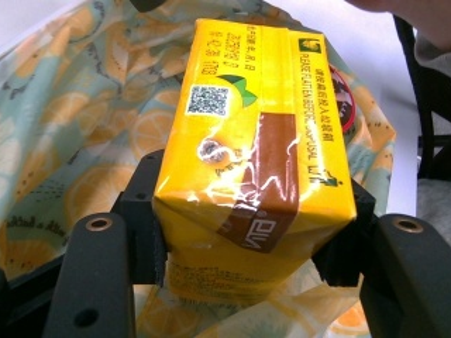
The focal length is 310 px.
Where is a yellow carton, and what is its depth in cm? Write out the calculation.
Position in the image: (254, 203)
Edges: (165, 155), (348, 177)
Size in the image = sqrt((348 - 165)**2 + (177 - 155)**2) = 184 px
Real size ~ 4.4 cm
Distance = focal length * real size / size in the image = 310 * 4.4 / 184 = 7.4 cm
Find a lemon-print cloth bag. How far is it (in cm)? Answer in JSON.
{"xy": [26, 144], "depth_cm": 10.3}
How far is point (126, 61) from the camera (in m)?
0.182
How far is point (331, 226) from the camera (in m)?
0.070
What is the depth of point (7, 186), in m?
0.096
